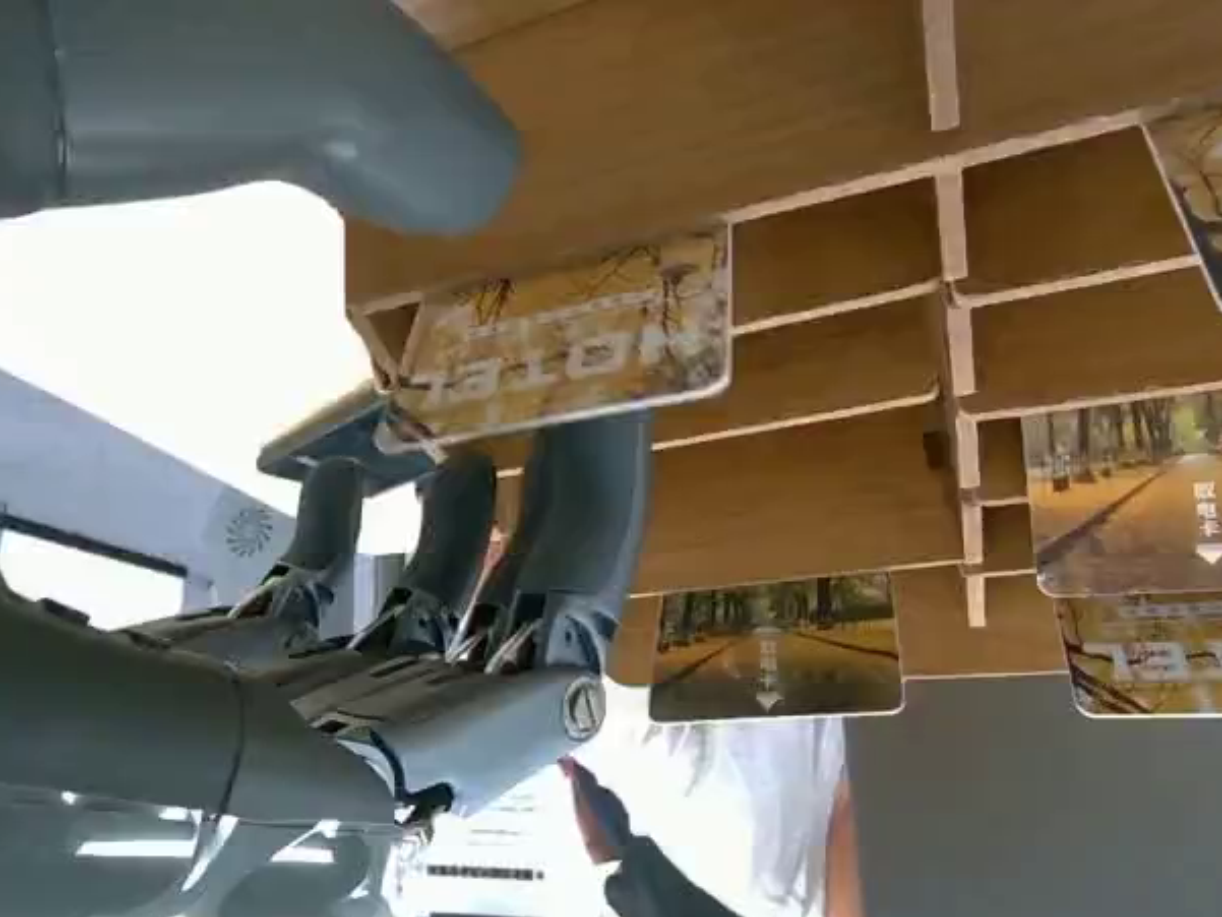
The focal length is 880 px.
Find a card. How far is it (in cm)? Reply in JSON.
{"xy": [777, 649], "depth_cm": 19.5}
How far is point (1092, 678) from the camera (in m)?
0.167
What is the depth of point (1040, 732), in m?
0.317
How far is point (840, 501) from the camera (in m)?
0.204
